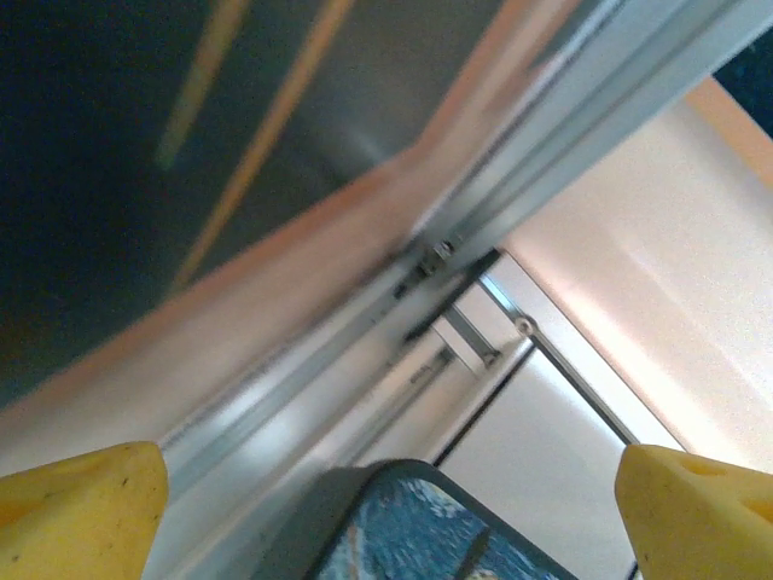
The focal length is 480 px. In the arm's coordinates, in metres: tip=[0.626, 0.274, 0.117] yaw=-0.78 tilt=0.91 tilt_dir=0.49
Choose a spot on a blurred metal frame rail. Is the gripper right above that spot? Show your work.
Blurred metal frame rail: pixel (483, 206)
Where the gripper would land: (348, 472)
Error right in the image ~ 0.070 m
Error up in the image ~ 0.116 m
Image right, in the arm's axes = (cos(yaw), sin(yaw)) = (cos(-0.78), sin(-0.78)) = (0.711, -0.703)
Image up, in the arm's axes = (-sin(yaw), cos(yaw)) = (0.703, 0.711)
Move = error right * image right + error up * image up = 0.070 * (0.711, -0.703) + 0.116 * (0.703, 0.711) = (0.131, 0.033) m
Target = tip + move = (0.626, 0.274) + (0.131, 0.033) = (0.757, 0.307) m
Length of the move = sqrt(0.131**2 + 0.033**2) = 0.135 m
Lined up (within 0.02 m)? 0.135 >= 0.02, so no
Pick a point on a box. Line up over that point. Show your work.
Box: pixel (423, 532)
Where the gripper would land: (348, 472)
Error right in the image ~ 0.017 m
Error up in the image ~ -0.014 m
Image right, in the arm's axes = (cos(yaw), sin(yaw)) = (cos(-0.78), sin(-0.78)) = (0.711, -0.703)
Image up, in the arm's axes = (-sin(yaw), cos(yaw)) = (0.703, 0.711)
Move = error right * image right + error up * image up = 0.017 * (0.711, -0.703) + (-0.014) * (0.703, 0.711) = (0.002, -0.022) m
Target = tip + move = (0.626, 0.274) + (0.002, -0.022) = (0.628, 0.252) m
Length of the move = sqrt(0.002**2 + (-0.022)**2) = 0.022 m
Lined up to begin with (within 0.02 m)? 0.022 >= 0.02, so no
